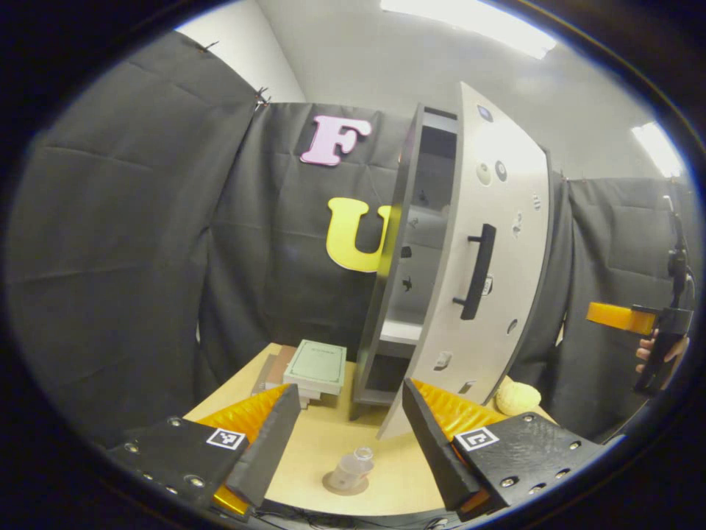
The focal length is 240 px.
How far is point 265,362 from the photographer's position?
742mm

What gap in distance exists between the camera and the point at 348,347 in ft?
3.13

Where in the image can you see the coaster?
(344, 486)

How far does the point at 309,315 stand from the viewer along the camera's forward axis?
94.7 centimetres

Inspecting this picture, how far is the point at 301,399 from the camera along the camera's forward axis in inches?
22.93

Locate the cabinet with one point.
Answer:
(396, 294)

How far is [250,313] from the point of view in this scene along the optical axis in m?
0.94

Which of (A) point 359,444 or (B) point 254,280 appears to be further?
(B) point 254,280

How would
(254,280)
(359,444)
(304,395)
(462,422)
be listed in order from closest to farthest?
(462,422), (359,444), (304,395), (254,280)

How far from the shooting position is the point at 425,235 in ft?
2.50

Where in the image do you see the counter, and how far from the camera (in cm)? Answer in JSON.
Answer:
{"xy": [323, 441], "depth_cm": 44.8}

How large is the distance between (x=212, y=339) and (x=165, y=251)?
1.732 ft

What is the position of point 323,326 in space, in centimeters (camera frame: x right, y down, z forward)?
(-12.2, 29.2, 95.0)

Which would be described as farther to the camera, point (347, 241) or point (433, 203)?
point (347, 241)

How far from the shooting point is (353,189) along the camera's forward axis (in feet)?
3.08

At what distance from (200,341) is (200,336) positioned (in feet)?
0.12

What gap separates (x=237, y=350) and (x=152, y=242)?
0.66 meters

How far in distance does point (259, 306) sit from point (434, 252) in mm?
745

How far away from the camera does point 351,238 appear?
928mm

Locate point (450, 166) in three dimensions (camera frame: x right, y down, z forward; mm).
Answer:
(358, -411, 744)
